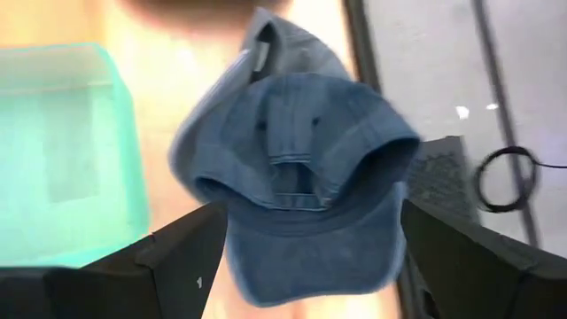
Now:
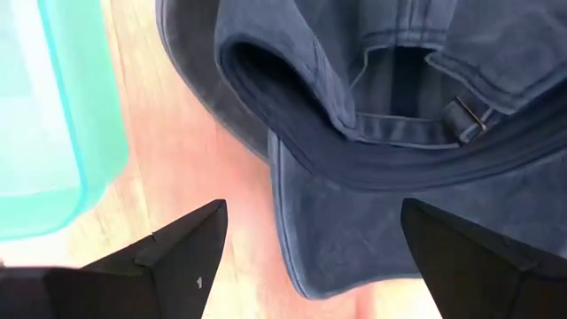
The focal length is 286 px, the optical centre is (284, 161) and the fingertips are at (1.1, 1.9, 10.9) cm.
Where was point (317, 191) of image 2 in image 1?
[250, 238]
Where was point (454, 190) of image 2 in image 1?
[333, 234]
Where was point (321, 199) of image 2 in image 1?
[254, 243]
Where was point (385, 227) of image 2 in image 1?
[300, 259]
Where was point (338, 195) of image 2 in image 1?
[266, 240]
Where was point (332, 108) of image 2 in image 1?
[250, 196]
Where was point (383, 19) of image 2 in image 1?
[273, 151]
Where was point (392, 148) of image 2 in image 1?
[298, 214]
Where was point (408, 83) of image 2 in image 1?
[306, 175]
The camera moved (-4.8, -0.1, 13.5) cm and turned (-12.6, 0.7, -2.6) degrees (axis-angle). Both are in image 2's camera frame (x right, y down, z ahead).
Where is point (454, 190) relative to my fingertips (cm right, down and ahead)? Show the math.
Same point in image 1: (333, 234)
Lens distortion: small
Without the rotation = (333, 234) rotated by (12.6, -0.7, 2.6) degrees = (326, 172)
Shift in x = 326 − 454 = -128 px
Pixels from centre = 326 − 284 = 42 px
Depth = (focal length × move right − pixels from centre × move ahead) ÷ shift = (286 × (-4.8) − 42 × 13.5) ÷ (-128) = (-1372.8 − 567) ÷ (-128) = -1939.8 ÷ (-128) = 15.2 cm
Right of the camera = (x − centre x) × depth ÷ focal length = (454 − 284) × 15.2 ÷ 286 = 9.0 cm
Down from the camera = (y − centre y) × depth ÷ focal length = (190 − 161) × 15.2 ÷ 286 = 1.5 cm
Offset = (right, down, depth) − fingertips = (9.0, 1.5, 15.2) − (1.1, 1.9, 10.9) = (7.9, -0.4, 4.3) cm
Between the fingers? no
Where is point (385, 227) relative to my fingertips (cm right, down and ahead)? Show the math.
Same point in image 1: (300, 259)
Lens distortion: small
Without the rotation = (300, 259) rotated by (12.6, -0.7, 2.6) degrees = (293, 193)
Shift in x = 293 − 385 = -92 px
Pixels from centre = 293 − 284 = 9 px
Depth = (focal length × move right − pixels from centre × move ahead) ÷ shift = (286 × (-4.8) − 9 × 13.5) ÷ (-92) = (-1372.8 − 121.5) ÷ (-92) = -1494.3 ÷ (-92) = 16.2 cm
Right of the camera = (x − centre x) × depth ÷ focal length = (385 − 284) × 16.2 ÷ 286 = 5.7 cm
Down from the camera = (y − centre y) × depth ÷ focal length = (227 − 161) × 16.2 ÷ 286 = 3.7 cm
Offset = (right, down, depth) − fingertips = (5.7, 3.7, 16.2) − (1.1, 1.9, 10.9) = (4.6, 1.8, 5.3) cm
Between the fingers? no
